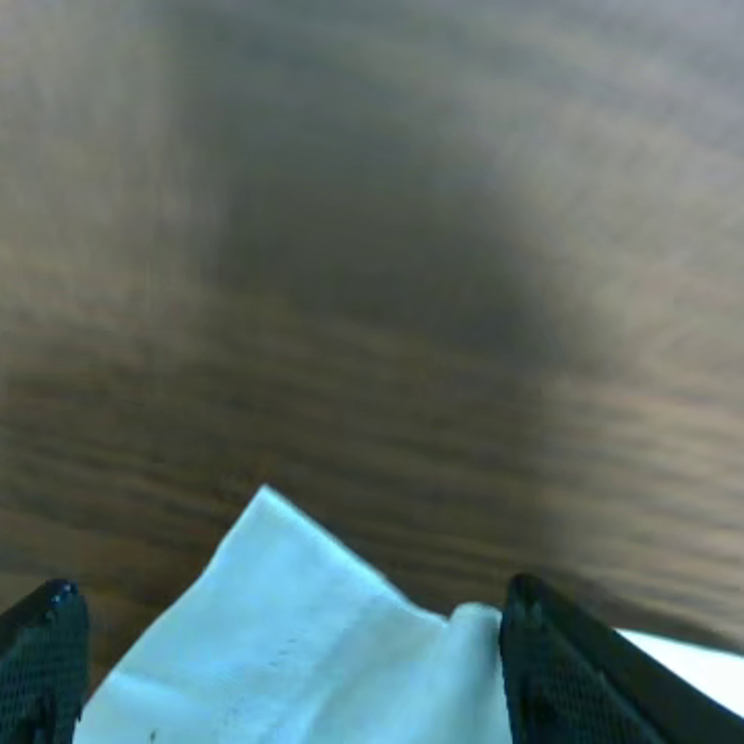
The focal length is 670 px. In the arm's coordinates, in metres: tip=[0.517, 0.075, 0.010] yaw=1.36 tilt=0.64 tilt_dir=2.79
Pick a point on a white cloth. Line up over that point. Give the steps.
White cloth: at (292, 654)
Going straight down, the gripper lands at: (267, 594)
Offset right in the image: about 0.004 m
Offset up in the image: about -0.009 m
Image right, in the arm's axes = (cos(yaw), sin(yaw)) = (cos(1.36), sin(1.36)) = (0.209, 0.978)
Image up, in the arm's axes = (-sin(yaw), cos(yaw)) = (-0.978, 0.209)
Move = offset right * image right + offset up * image up = 0.004 * (0.209, 0.978) + (-0.009) * (-0.978, 0.209) = (0.010, 0.002) m
Goal = tip + move = (0.517, 0.075) + (0.010, 0.002) = (0.527, 0.077) m
Distance to move = sqrt(0.010^2 + 0.002^2) = 0.010 m
Lined up before moving (within 0.02 m)? 0.010 < 0.02, so yes
